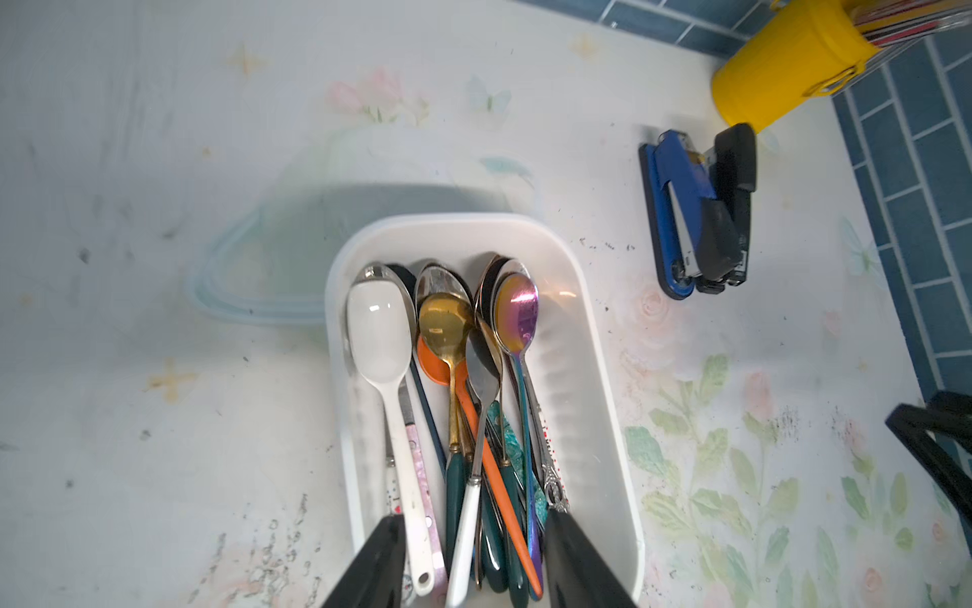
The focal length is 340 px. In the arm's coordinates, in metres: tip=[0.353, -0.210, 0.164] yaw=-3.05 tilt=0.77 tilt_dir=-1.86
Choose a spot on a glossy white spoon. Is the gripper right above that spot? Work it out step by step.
Glossy white spoon: at (379, 336)
Going straight down, the gripper lands at: (404, 454)
Offset right in the image ≈ -0.022 m
Offset up in the image ≈ 0.067 m
Image right, in the arm's axes = (cos(yaw), sin(yaw)) = (cos(-3.05), sin(-3.05)) = (-0.996, -0.091)
Image up, in the arm's axes = (-sin(yaw), cos(yaw)) = (0.091, -0.996)
Move = offset right * image right + offset up * image up = -0.022 * (-0.996, -0.091) + 0.067 * (0.091, -0.996) = (0.028, -0.065) m
Target = tip + move = (0.353, -0.210) + (0.028, -0.065) = (0.381, -0.275) m
Length of the move = sqrt(0.028^2 + (-0.065)^2) = 0.071 m
Lined up (within 0.02 m)? 0.071 >= 0.02, so no
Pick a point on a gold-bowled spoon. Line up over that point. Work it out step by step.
Gold-bowled spoon: at (444, 323)
Going straight down, the gripper lands at: (404, 454)
Offset right in the image ≈ 0.020 m
Offset up in the image ≈ 0.080 m
Image right, in the arm's axes = (cos(yaw), sin(yaw)) = (cos(-3.05), sin(-3.05)) = (-0.996, -0.091)
Image up, in the arm's axes = (-sin(yaw), cos(yaw)) = (0.091, -0.996)
Move = offset right * image right + offset up * image up = 0.020 * (-0.996, -0.091) + 0.080 * (0.091, -0.996) = (-0.013, -0.082) m
Target = tip + move = (0.353, -0.210) + (-0.013, -0.082) = (0.340, -0.292) m
Length of the move = sqrt((-0.013)^2 + (-0.082)^2) = 0.083 m
Already lined up (within 0.02 m)? 0.083 >= 0.02, so no
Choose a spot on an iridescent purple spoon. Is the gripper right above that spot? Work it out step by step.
Iridescent purple spoon: at (518, 311)
Going straight down, the gripper lands at: (404, 454)
Offset right in the image ≈ 0.076 m
Offset up in the image ≈ 0.092 m
Image right, in the arm's axes = (cos(yaw), sin(yaw)) = (cos(-3.05), sin(-3.05)) = (-0.996, -0.091)
Image up, in the arm's axes = (-sin(yaw), cos(yaw)) = (0.091, -0.996)
Move = offset right * image right + offset up * image up = 0.076 * (-0.996, -0.091) + 0.092 * (0.091, -0.996) = (-0.067, -0.099) m
Target = tip + move = (0.353, -0.210) + (-0.067, -0.099) = (0.286, -0.309) m
Length of the move = sqrt((-0.067)^2 + (-0.099)^2) = 0.120 m
Lined up (within 0.02 m)? 0.120 >= 0.02, so no
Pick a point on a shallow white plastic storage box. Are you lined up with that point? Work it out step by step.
Shallow white plastic storage box: at (446, 222)
Going straight down, the gripper lands at: (404, 454)
Offset right in the image ≈ 0.012 m
Offset up in the image ≈ 0.133 m
Image right, in the arm's axes = (cos(yaw), sin(yaw)) = (cos(-3.05), sin(-3.05)) = (-0.996, -0.091)
Image up, in the arm's axes = (-sin(yaw), cos(yaw)) = (0.091, -0.996)
Move = offset right * image right + offset up * image up = 0.012 * (-0.996, -0.091) + 0.133 * (0.091, -0.996) = (0.000, -0.134) m
Target = tip + move = (0.353, -0.210) + (0.000, -0.134) = (0.353, -0.344) m
Length of the move = sqrt(0.000^2 + (-0.134)^2) = 0.134 m
Lined up (within 0.02 m)? 0.134 >= 0.02, so no
